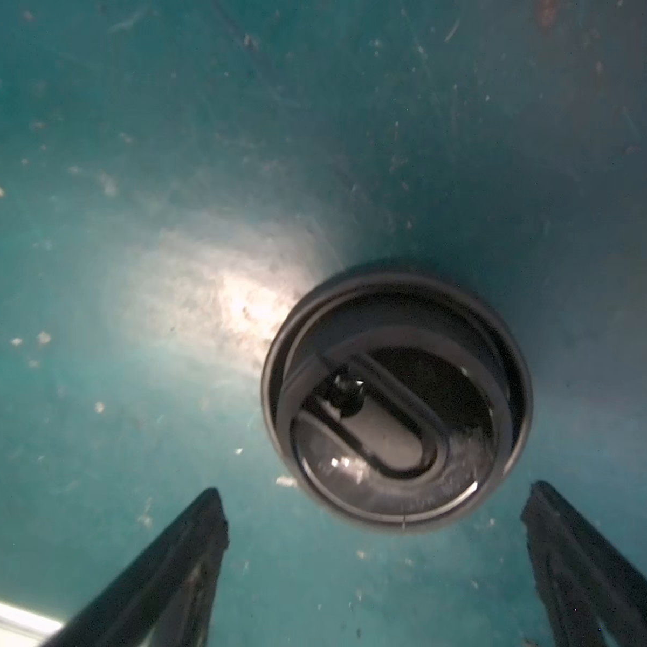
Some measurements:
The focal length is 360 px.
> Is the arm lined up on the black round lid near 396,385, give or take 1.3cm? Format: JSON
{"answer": false}
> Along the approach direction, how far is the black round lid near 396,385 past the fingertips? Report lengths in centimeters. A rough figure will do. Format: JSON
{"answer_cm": 2}
